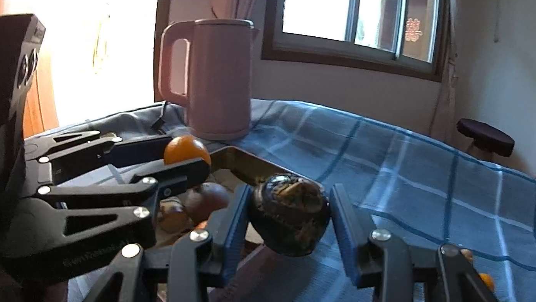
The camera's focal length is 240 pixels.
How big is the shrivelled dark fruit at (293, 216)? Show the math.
Actual span ≈ 3.9 cm
Endpoints: (251, 193), (323, 233)
Span in pixels = sqrt((323 - 251)^2 + (233 - 193)^2) = 82 px
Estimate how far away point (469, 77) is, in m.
1.918
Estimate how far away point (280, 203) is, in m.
0.104
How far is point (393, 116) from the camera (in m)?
1.830
